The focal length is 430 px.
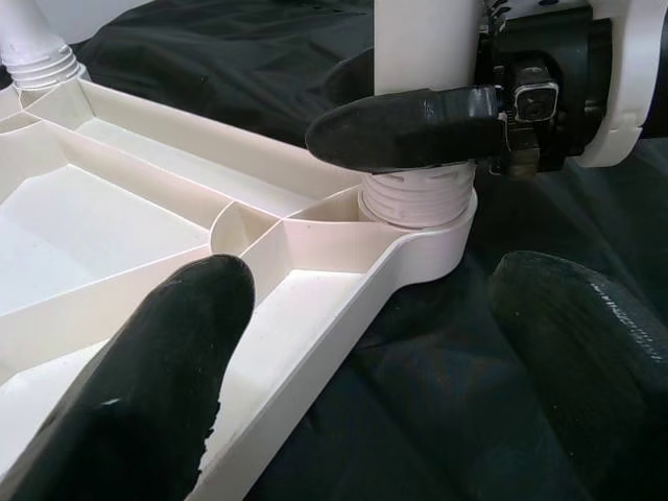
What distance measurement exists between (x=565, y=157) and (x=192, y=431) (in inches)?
5.54

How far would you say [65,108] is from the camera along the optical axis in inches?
13.28

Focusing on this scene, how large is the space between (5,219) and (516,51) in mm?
320

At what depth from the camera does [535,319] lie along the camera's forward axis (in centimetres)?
8.1

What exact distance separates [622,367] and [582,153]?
0.348 feet

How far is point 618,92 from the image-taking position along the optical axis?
122 mm

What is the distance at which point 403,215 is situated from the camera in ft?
0.58

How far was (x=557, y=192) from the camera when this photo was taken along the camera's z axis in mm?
247

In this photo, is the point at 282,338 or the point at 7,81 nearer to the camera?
the point at 282,338

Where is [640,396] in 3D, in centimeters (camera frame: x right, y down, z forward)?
(4.2, 2.1, 5.9)

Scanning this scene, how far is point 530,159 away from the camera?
0.456 ft

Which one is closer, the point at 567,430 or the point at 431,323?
the point at 567,430

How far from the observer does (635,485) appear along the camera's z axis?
0.202 feet

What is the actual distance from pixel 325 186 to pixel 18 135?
228 mm

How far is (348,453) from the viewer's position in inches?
6.57

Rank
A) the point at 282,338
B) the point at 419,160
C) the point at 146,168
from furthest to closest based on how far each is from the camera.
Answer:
the point at 146,168 > the point at 282,338 > the point at 419,160

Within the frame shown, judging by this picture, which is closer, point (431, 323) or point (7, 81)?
point (431, 323)

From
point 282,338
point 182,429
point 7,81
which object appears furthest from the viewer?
point 7,81

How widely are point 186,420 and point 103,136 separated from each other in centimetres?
34.3

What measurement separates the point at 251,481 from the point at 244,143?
7.54 inches

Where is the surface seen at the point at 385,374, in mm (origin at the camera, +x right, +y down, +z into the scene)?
(21, 56, 190)

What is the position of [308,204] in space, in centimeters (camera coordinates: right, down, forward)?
(-1.7, -2.6, 25.1)

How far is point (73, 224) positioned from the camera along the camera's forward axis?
267 millimetres
